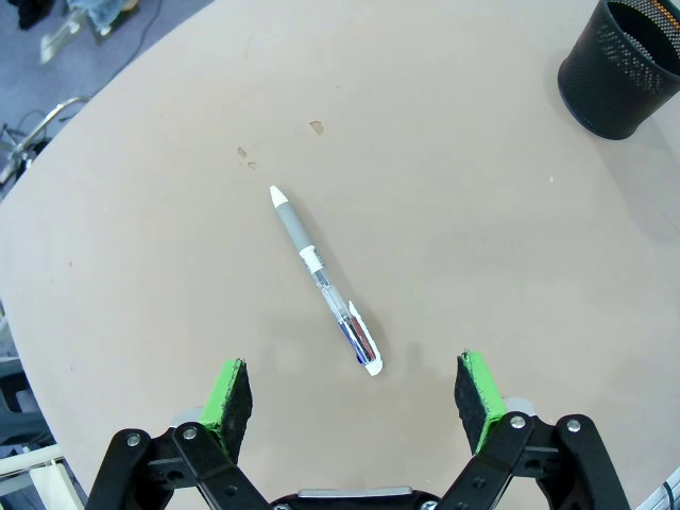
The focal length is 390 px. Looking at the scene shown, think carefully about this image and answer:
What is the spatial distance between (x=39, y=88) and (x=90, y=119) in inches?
75.04

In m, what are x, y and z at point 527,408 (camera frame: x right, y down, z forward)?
(0.057, 0.045, 0.102)

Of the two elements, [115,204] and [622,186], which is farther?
[115,204]

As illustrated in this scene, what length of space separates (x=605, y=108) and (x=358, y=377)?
0.813 feet

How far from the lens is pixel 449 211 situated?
0.24m

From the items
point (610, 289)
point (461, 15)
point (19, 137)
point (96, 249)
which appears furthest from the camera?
point (19, 137)

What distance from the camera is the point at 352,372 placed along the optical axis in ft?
0.79

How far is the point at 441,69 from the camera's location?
0.834ft

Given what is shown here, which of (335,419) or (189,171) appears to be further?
(189,171)

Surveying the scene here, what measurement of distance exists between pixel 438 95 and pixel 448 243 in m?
0.11

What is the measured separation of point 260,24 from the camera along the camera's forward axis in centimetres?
28.1

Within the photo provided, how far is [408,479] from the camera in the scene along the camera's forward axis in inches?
8.90

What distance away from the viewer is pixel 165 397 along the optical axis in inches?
10.08

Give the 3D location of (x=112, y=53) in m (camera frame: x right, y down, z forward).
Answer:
(-1.040, -0.946, 1.361)

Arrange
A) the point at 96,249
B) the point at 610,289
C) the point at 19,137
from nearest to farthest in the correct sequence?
1. the point at 610,289
2. the point at 96,249
3. the point at 19,137

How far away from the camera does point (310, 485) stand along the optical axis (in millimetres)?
235

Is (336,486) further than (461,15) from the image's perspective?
No

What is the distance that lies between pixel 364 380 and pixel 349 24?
0.878 feet

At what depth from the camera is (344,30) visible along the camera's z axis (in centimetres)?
26.9

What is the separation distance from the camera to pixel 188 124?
278mm

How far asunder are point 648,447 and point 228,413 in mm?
300

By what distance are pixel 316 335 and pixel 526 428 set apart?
0.17 metres

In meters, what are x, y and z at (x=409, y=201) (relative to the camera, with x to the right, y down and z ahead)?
(0.046, -0.039, 0.247)
